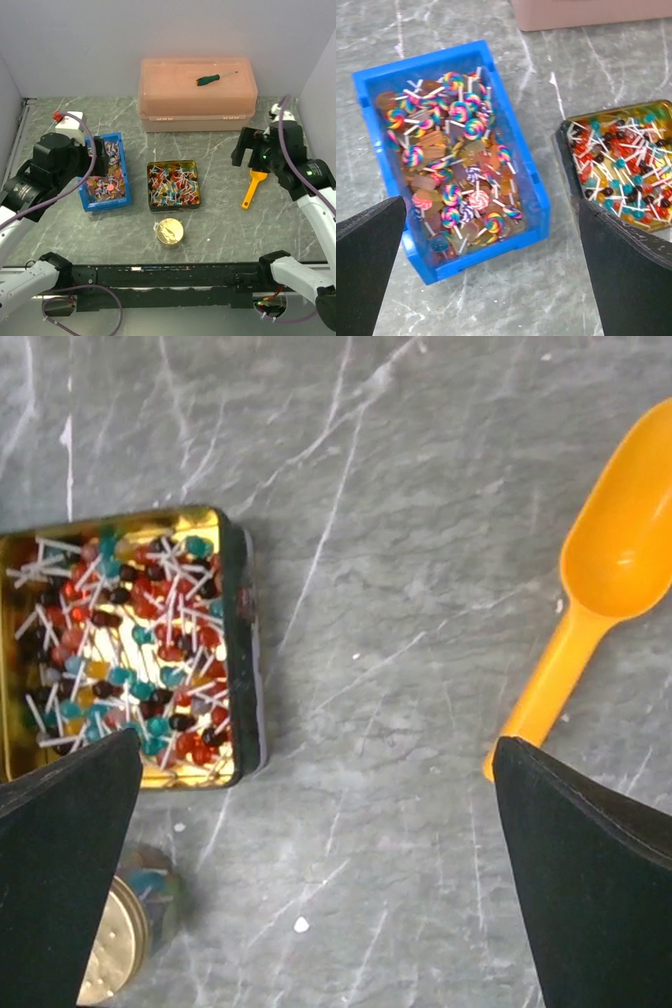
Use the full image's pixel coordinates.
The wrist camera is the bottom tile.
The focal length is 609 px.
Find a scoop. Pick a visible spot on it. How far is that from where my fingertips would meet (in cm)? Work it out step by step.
Where the fingertips would meet: at (313, 745), depth ≈ 14.9 cm
Scoop: at (629, 546), depth ≈ 32.0 cm
Ahead = object depth − fingertip depth = 32.0 − 14.9 = 17.1 cm
Right of the fingertips ≈ 16.0 cm
Down from the fingertips ≈ -8.3 cm
Straight-line distance = √(ahead² + right² + down²) = √(17.1² + 16.0² + (-8.3)²) = 24.8 cm
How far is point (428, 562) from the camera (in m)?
0.387
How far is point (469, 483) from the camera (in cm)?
38.2
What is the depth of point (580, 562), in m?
0.330
